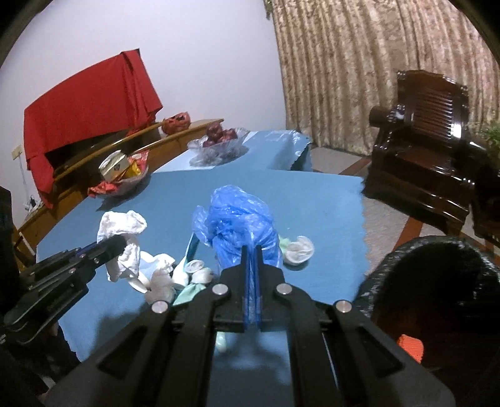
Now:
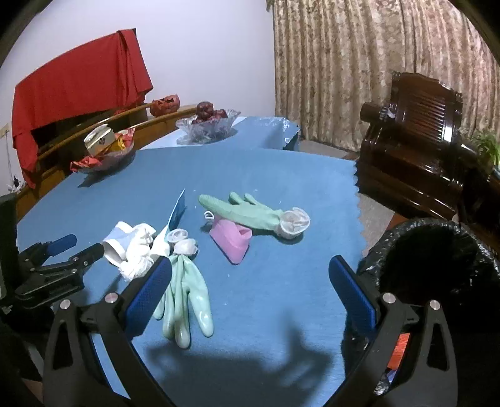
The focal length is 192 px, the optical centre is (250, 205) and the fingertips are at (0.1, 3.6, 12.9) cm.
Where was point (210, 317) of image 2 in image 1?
[224, 337]
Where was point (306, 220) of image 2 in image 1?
[310, 249]
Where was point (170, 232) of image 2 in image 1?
[188, 263]
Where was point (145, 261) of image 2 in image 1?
[167, 290]
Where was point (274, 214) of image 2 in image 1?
[281, 243]
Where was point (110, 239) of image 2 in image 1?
[134, 269]
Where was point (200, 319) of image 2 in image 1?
[216, 339]
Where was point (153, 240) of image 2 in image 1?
[173, 269]
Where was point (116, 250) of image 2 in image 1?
[140, 279]
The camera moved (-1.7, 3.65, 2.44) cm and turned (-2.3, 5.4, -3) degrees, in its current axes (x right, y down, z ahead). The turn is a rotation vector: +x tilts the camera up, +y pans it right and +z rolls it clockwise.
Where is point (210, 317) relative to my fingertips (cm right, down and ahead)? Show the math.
In image 1: (224, 337)
Lens distortion: too large to triangulate
Estimated depth ≈ 16.9 cm
Right of the camera ≈ -4.2 cm
Down from the camera ≈ 11.5 cm
Offset = (right, down, depth) - fingertips = (-4.2, 11.5, 16.9) - (0.1, 3.6, 12.9) = (-4.3, 7.9, 4.0) cm
Would the fingertips close on that exact spot? no
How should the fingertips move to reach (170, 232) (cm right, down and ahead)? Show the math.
In image 1: (188, 263)
Lens distortion: too large to triangulate
Estimated depth ≈ 24.7 cm
Right of the camera ≈ -11.1 cm
Down from the camera ≈ 3.8 cm
Offset = (right, down, depth) - fingertips = (-11.1, 3.8, 24.7) - (0.1, 3.6, 12.9) = (-11.2, 0.2, 11.8) cm
Would the fingertips close on that exact spot? no
